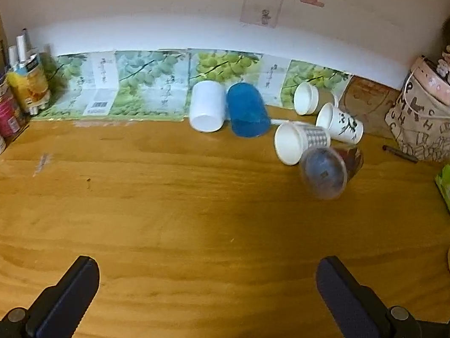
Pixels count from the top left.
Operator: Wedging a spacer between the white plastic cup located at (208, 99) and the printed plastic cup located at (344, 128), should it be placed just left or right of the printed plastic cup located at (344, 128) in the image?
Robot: left
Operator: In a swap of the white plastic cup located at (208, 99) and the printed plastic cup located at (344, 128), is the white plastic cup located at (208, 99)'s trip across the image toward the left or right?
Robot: right
